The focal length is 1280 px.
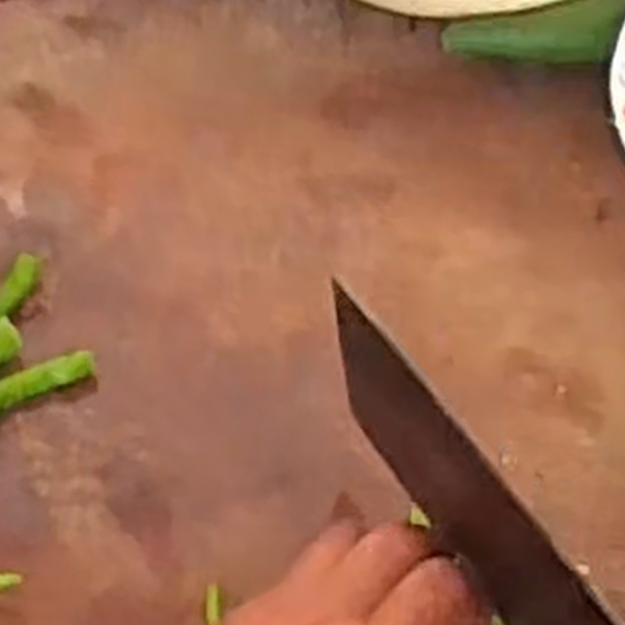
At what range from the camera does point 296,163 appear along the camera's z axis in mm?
550

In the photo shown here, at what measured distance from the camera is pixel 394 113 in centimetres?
56.7

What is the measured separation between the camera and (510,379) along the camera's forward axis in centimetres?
49.4

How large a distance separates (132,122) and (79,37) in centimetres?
5.8

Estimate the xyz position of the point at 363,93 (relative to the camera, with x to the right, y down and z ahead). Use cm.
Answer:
(2.2, -9.7, 57.0)

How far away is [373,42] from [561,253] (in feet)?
0.441

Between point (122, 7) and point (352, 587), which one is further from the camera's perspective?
point (122, 7)

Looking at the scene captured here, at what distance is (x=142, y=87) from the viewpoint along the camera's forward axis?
0.570 metres

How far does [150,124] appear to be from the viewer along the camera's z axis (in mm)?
560

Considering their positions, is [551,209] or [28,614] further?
[551,209]

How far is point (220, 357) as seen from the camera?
0.499 m

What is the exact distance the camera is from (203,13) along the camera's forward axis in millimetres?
595

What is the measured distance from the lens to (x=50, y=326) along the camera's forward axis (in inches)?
19.67

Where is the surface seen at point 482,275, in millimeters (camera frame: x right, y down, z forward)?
(67, -15, 524)

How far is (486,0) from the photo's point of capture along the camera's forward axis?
0.550 m

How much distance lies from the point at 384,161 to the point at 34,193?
0.493 feet

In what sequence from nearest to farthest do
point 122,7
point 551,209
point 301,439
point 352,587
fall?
point 352,587
point 301,439
point 551,209
point 122,7

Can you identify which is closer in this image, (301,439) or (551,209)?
(301,439)

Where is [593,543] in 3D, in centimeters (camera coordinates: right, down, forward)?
(9.6, 8.0, 46.1)

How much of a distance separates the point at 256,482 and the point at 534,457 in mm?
100

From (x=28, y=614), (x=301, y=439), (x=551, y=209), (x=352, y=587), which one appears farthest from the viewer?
(x=551, y=209)

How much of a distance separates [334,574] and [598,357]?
0.169 m

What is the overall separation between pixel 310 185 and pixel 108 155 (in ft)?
0.292
